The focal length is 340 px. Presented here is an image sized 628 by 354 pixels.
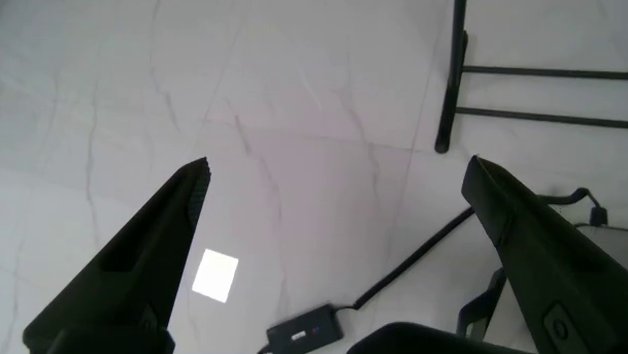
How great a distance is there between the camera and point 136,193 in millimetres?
1272

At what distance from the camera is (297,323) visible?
0.898 meters

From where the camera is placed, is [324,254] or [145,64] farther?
[145,64]

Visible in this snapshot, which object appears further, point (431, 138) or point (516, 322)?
point (431, 138)

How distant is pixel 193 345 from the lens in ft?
3.402

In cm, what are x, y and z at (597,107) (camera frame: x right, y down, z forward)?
(76.2, -18.6, 90.6)

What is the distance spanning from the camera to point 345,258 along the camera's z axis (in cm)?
98.5

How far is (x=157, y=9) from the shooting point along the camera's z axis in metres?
1.559

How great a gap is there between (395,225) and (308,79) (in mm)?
594

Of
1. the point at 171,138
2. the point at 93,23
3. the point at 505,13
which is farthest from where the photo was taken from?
the point at 93,23

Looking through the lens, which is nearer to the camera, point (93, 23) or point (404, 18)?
point (404, 18)

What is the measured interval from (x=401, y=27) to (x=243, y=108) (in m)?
0.627

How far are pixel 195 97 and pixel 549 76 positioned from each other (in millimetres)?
1204

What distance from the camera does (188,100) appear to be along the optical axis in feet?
4.375

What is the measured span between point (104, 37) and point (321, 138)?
50.17 inches

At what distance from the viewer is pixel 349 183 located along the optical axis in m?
1.049

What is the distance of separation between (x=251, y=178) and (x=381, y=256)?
0.502m

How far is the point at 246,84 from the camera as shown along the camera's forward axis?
1.275m

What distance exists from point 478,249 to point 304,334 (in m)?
0.513

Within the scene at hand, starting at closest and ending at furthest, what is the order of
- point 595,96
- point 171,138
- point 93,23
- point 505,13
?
1. point 595,96
2. point 505,13
3. point 171,138
4. point 93,23

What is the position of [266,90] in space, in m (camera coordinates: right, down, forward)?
(-0.178, -0.320, 1.240)

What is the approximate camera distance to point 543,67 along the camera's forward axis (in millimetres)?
975

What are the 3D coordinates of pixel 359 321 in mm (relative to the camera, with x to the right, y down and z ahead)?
(123, 398, 922)
